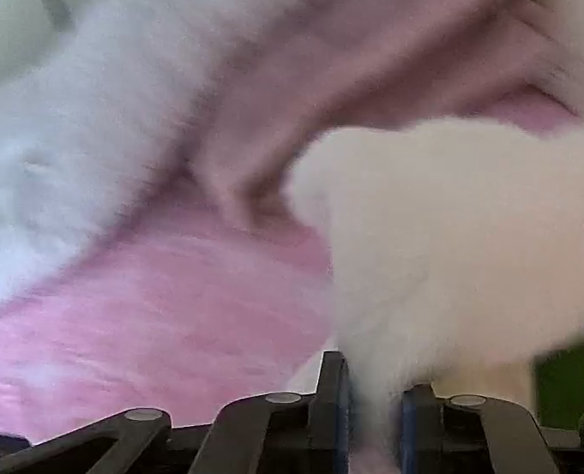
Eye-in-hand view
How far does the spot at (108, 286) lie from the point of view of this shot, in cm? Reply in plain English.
The spot at (108, 286) sits 76.5cm from the camera.
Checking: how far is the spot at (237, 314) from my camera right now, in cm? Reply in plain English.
The camera is separated from the spot at (237, 314) by 66.6cm.
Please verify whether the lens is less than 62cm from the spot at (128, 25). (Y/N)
N.
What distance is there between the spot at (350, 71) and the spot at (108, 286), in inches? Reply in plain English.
The 3D distance between the spot at (350, 71) and the spot at (108, 286) comes to 15.3in.
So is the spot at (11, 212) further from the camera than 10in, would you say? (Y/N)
Y.
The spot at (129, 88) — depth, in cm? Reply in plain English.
From the lens, the spot at (129, 88) is about 76.8cm away.
